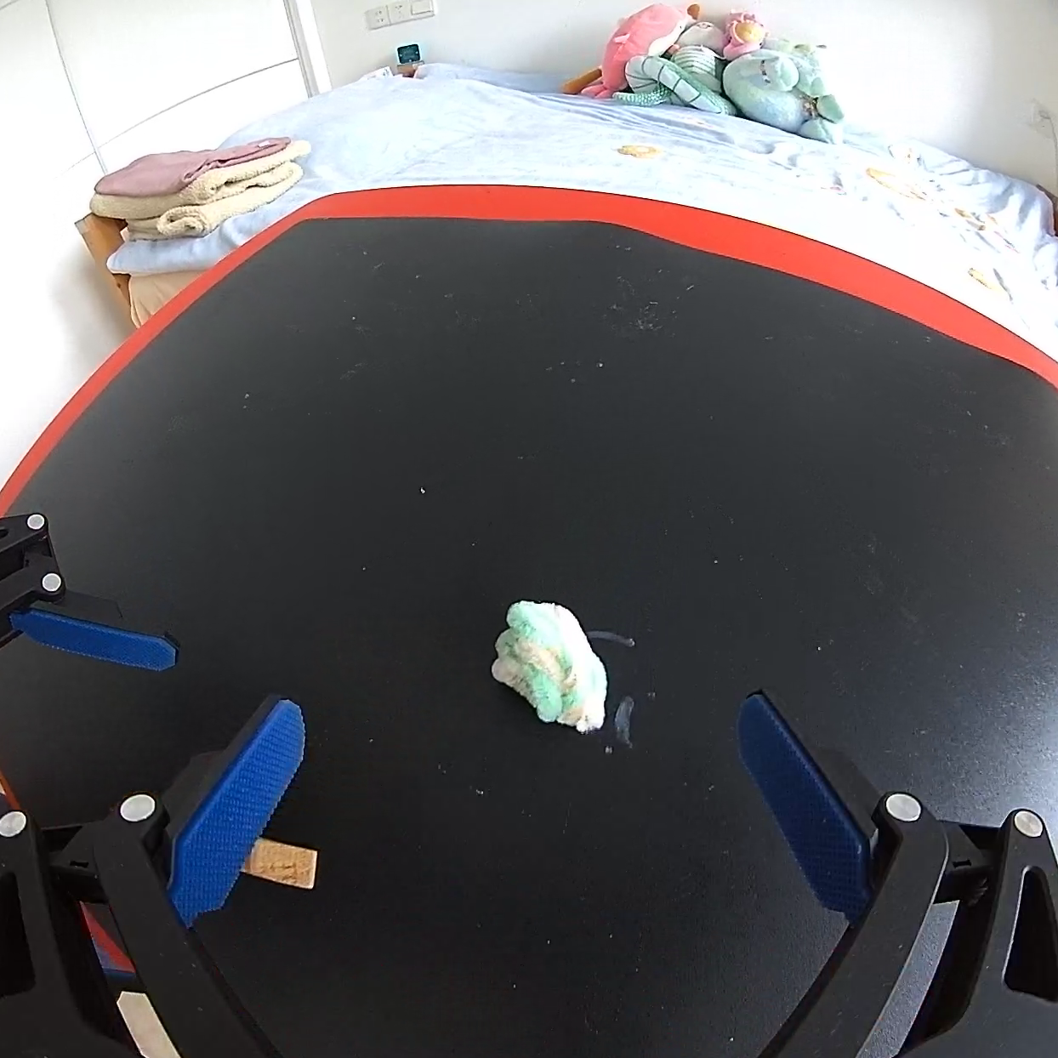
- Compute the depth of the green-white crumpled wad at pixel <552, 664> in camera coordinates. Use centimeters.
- Somewhere near 12.9 cm.
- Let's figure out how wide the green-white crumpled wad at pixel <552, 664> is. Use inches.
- Maybe 1.2 in.
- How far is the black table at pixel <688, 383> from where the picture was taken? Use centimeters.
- About 20.4 cm.
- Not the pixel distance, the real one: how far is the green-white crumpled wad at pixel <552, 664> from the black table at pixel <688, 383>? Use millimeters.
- I get 139 mm.
